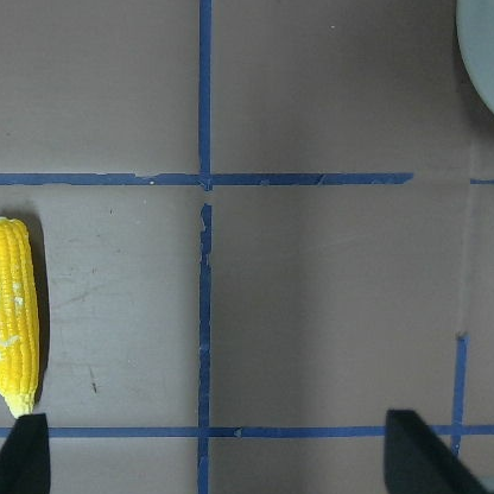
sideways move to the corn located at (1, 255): 15 centimeters left.
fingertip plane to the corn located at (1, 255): 29 centimeters.
